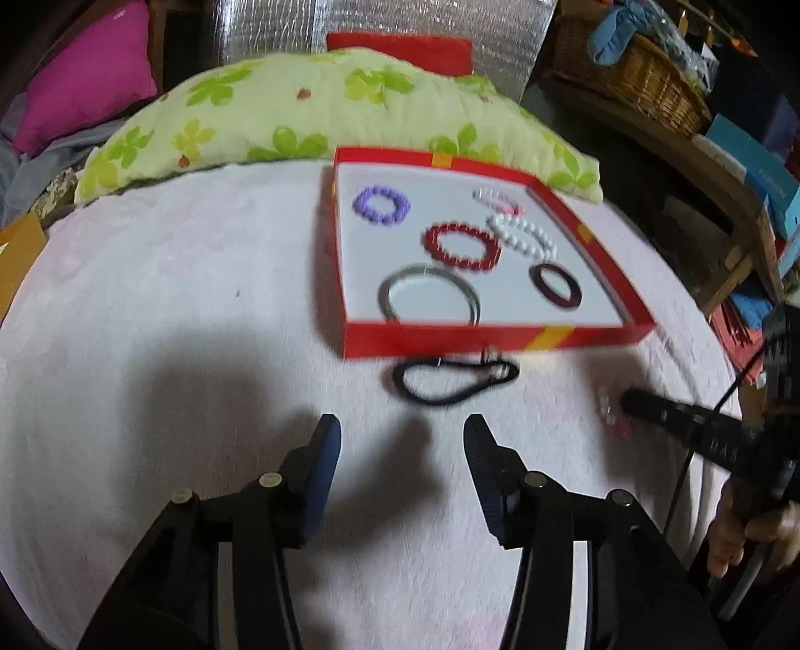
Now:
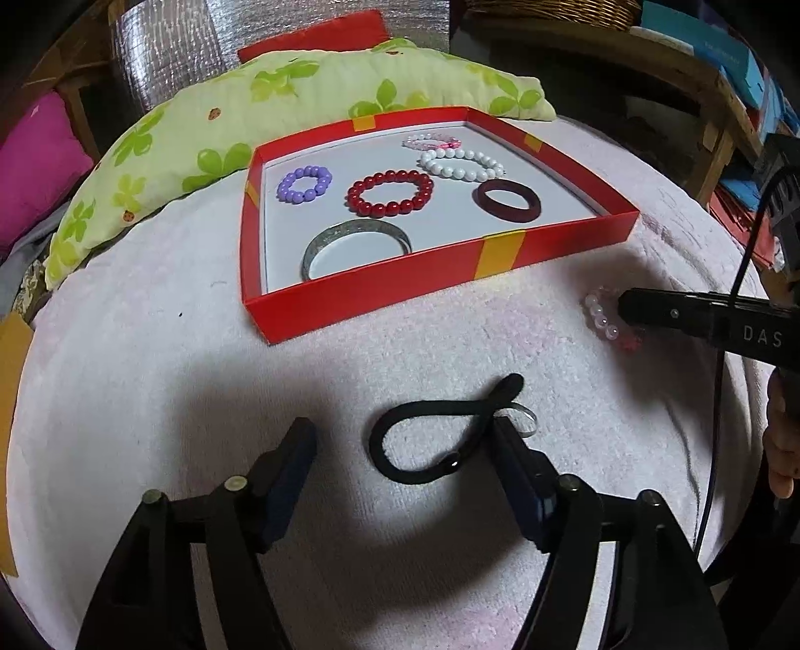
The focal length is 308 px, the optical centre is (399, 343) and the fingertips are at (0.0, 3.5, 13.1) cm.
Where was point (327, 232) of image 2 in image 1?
[408, 269]
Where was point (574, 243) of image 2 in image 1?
[600, 340]
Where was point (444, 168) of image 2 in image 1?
[510, 236]
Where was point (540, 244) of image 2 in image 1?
[577, 335]
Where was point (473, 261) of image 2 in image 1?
[526, 339]
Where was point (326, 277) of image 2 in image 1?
[424, 324]
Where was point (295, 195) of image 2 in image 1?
[375, 214]
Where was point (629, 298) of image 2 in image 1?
[631, 395]
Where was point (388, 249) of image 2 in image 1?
[457, 302]
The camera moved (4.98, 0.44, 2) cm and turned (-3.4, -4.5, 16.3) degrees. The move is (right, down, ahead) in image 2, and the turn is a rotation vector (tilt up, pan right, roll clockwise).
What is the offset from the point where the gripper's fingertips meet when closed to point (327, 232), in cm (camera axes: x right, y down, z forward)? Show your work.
Same point in image 1: (408, 269)
Lens distortion: small
Without the rotation = (408, 269) rotated by (3.4, 4.5, -16.3) degrees = (408, 246)
Disparity in x = 408 - 327 = 81 px
Pixels from centre = 408 - 399 = 9 px
Depth = (focal length * move right - pixels from centre * move ahead) / disparity = (308 * 4.98 - 9 * 2) / 81 = (1533.84 - 18) / 81 = 1515.84 / 81 = 18.7 cm
Right of the camera: about -4.7 cm
Down from the camera: about -7.2 cm
From the fingertips = (right, down, depth) - fingertips = (-4.7, -7.2, 18.7) - (0.0, 3.5, 13.1) = (-4.7, -10.7, 5.6) cm
Between the fingers? no
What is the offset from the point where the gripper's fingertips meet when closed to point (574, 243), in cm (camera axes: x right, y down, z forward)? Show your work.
Same point in image 1: (600, 340)
Lens distortion: too large to triangulate
Estimated depth: about 16.4 cm
Right of the camera: about 11.0 cm
Down from the camera: about -6.3 cm
From the fingertips = (right, down, depth) - fingertips = (11.0, -6.3, 16.4) - (0.0, 3.5, 13.1) = (11.0, -9.8, 3.3) cm
Between the fingers? no
